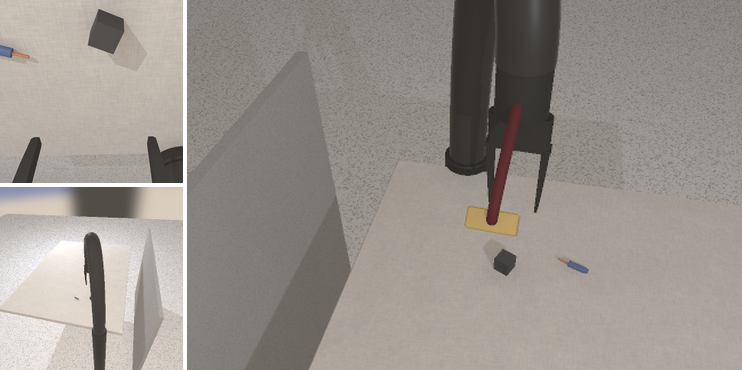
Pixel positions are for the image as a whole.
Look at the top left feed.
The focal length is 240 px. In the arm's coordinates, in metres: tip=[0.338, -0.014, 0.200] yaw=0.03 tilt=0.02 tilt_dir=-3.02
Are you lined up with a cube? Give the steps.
Cube: at (106, 31)
Going straight down, the gripper lands at: (103, 41)
Gap right in the picture ≈ 0.004 m
Gap up in the picture ≈ 0.010 m
Picture right, in the arm's axes = (cos(yaw), sin(yaw)) = (cos(0.03), sin(0.03)) = (1.000, 0.030)
Picture up, in the arm's axes = (-sin(yaw), cos(yaw)) = (-0.030, 1.000)
Move = gap right × picture right + gap up × picture up = 0.004 × (1.000, 0.030) + 0.010 × (-0.030, 1.000) = (0.004, 0.010) m
Goal = tip + move = (0.338, -0.014) + (0.004, 0.010) = (0.342, -0.004) m
Distance to move = √(0.004² + 0.010²) = 0.011 m
Lined up (within 0.02 m)? 0.011 < 0.02, so yes
